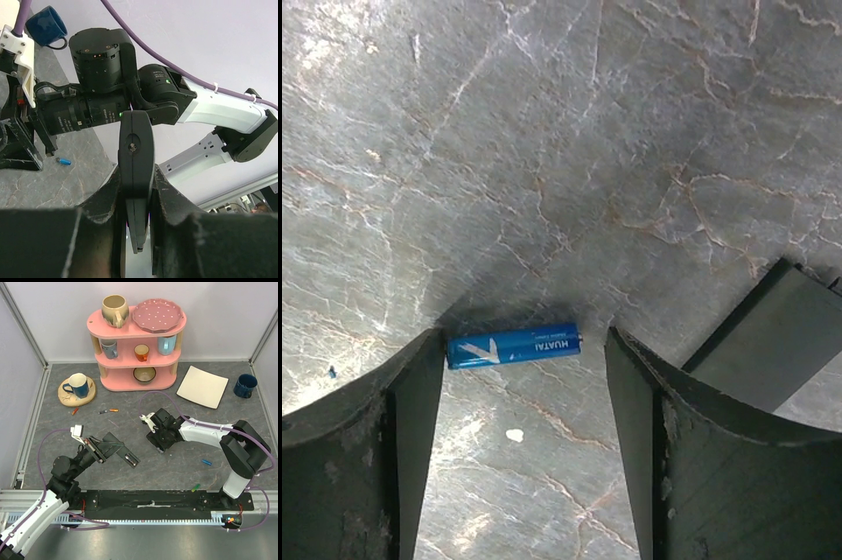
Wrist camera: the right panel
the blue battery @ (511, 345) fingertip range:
0.7 cm
